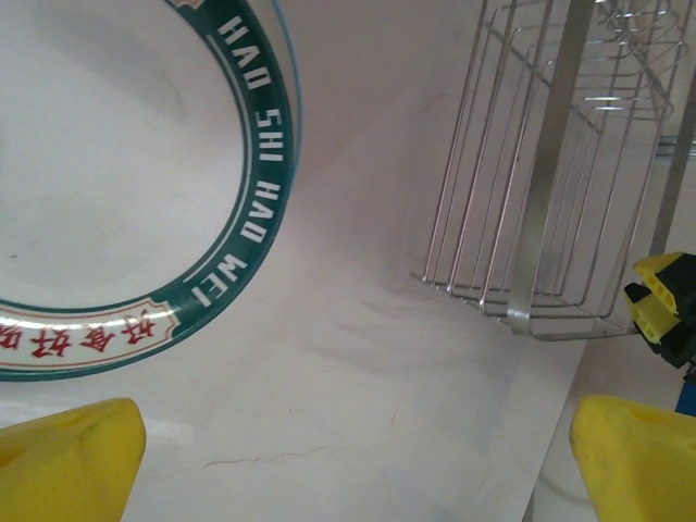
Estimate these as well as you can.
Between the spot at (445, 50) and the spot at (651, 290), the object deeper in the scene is the spot at (651, 290).
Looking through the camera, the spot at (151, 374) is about 22.0 centimetres away.
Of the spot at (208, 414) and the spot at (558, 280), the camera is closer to the spot at (208, 414).
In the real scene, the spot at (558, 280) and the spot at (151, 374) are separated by 50.3 centimetres, point to point.
